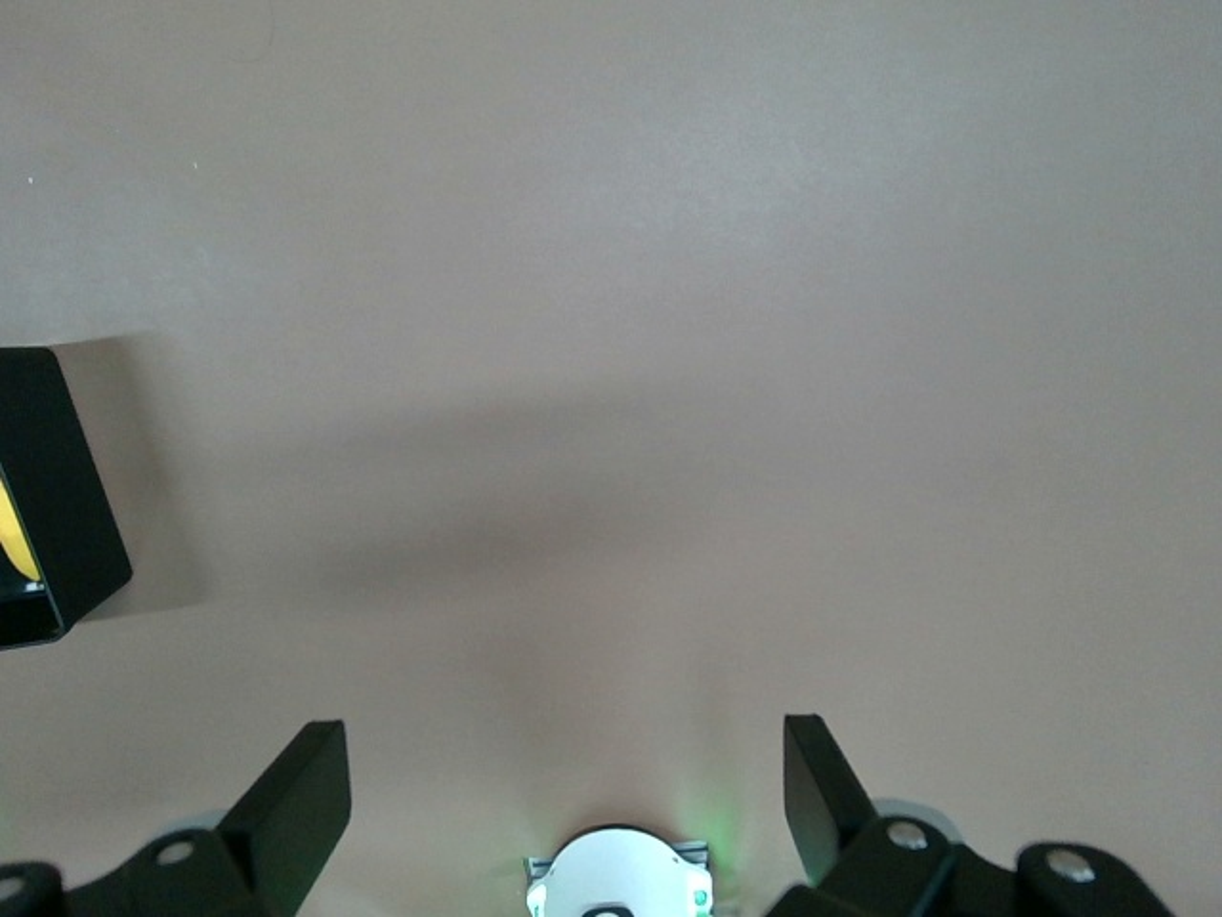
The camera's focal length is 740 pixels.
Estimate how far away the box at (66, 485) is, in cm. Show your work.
True span ≈ 21.3 cm
Edges: (66, 384), (66, 633)
Span in the image = 633 - 384 = 249 px
Depth = focal length × true span / span in the image = 740 × 21.3 / 249 = 63.3 cm
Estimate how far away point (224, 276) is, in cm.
62.0
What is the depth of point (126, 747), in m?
0.74
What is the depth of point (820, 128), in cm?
57.7
